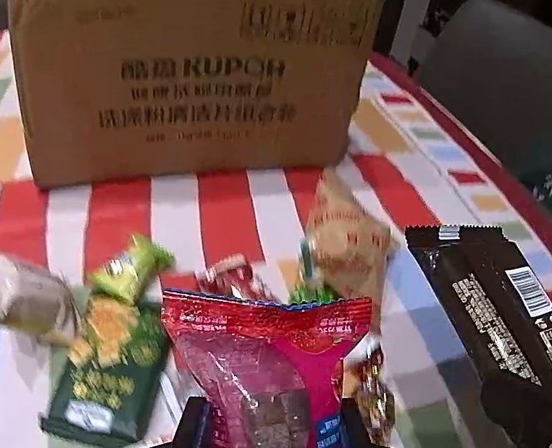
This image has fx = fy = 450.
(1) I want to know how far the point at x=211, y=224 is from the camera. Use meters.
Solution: Roughly 0.285 meters from the viewpoint.
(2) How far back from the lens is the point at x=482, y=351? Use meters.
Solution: It's 0.140 meters away.
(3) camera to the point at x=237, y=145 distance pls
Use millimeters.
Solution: That's 311 millimeters.
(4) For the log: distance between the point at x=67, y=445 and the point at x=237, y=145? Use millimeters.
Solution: Estimated: 221 millimeters.
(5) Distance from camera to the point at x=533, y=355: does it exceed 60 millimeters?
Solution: Yep.
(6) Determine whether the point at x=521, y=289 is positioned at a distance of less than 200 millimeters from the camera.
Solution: Yep.
